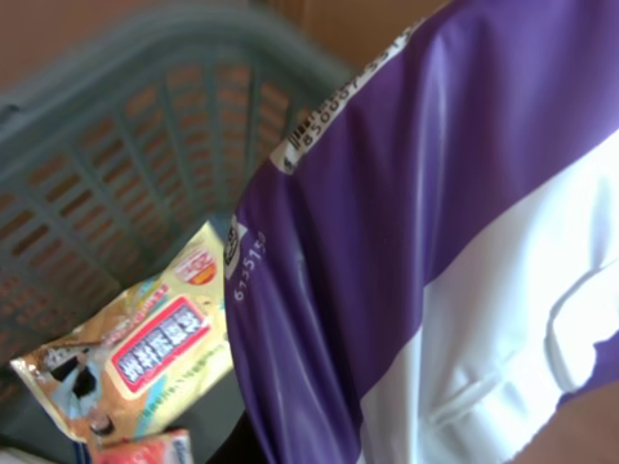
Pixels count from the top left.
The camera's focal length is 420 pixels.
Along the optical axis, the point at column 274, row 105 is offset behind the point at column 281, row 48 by 4.7 centimetres.
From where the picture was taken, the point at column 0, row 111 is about 23.5 centimetres away.
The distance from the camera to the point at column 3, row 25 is 40.2 centimetres.
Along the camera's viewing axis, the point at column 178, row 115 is 33.2 centimetres out.
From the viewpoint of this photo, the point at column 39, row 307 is 34.8 centimetres away.
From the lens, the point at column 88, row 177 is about 30.3 centimetres away.
